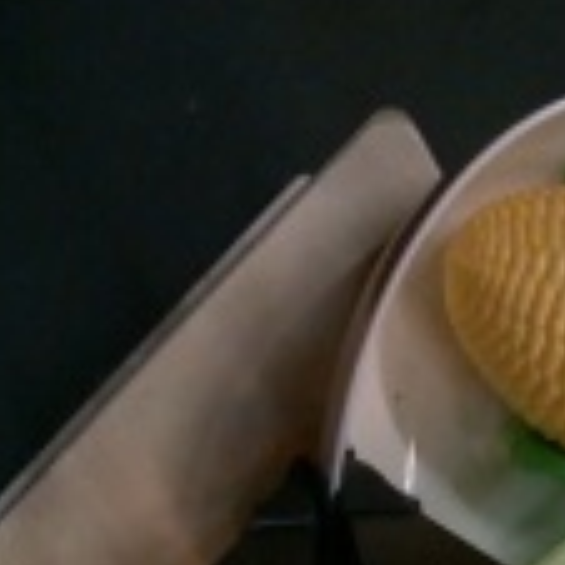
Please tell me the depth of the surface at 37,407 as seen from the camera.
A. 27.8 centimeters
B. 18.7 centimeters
A.
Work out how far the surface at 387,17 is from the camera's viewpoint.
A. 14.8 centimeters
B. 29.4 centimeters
B.
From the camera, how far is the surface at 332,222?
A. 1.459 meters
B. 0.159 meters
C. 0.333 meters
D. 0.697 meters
B.
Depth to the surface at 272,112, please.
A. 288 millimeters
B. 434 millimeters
A.
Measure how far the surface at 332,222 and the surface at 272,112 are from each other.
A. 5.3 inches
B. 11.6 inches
A.
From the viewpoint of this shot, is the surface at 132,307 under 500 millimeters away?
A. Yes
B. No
A.
